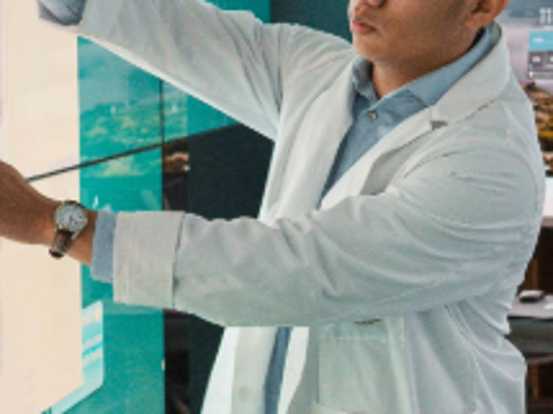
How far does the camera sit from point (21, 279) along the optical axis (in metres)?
2.13

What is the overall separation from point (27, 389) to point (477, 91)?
94 cm

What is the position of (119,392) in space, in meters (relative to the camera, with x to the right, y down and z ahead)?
(-0.29, 0.34, 2.55)

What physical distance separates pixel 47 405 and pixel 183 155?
0.72 metres

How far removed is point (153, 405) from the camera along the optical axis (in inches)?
107

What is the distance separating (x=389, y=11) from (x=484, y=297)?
36 centimetres

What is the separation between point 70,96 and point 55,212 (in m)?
0.99

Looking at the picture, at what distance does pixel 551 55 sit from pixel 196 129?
175cm

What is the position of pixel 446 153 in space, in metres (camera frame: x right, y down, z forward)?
(0.19, -0.06, 1.54)

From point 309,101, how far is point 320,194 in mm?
149

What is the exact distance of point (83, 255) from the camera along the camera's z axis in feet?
4.40

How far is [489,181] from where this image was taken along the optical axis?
152 cm

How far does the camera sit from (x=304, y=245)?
55.3 inches

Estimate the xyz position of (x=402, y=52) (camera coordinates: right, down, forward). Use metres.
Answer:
(0.15, -0.19, 1.63)

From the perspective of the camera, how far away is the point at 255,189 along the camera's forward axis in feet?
10.3

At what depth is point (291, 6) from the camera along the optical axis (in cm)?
306

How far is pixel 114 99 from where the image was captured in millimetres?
2457

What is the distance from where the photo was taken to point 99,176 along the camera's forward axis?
2.41m
